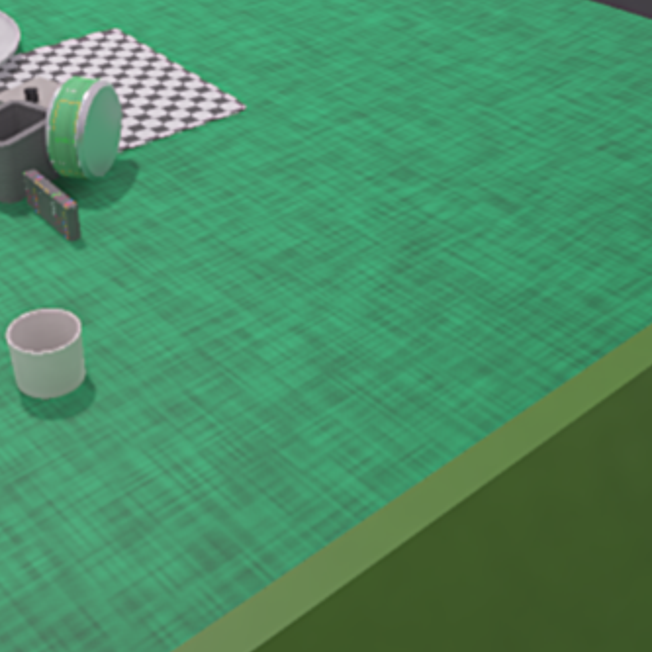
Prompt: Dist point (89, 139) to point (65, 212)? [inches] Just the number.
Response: 3.2

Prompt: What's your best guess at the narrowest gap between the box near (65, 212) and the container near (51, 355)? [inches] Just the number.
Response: 5.6

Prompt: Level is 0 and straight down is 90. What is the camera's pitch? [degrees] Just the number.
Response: 37

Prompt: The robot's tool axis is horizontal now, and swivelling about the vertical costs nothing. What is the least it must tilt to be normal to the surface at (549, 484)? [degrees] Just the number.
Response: 0

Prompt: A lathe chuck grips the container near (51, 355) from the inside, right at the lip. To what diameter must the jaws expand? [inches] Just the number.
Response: 1.8

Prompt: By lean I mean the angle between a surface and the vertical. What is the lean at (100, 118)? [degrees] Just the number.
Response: 0

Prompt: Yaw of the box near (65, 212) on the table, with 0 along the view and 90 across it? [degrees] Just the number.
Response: 40

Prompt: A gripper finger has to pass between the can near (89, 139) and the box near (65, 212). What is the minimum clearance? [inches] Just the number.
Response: 0.7

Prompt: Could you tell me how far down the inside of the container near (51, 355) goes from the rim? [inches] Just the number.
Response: 1.4

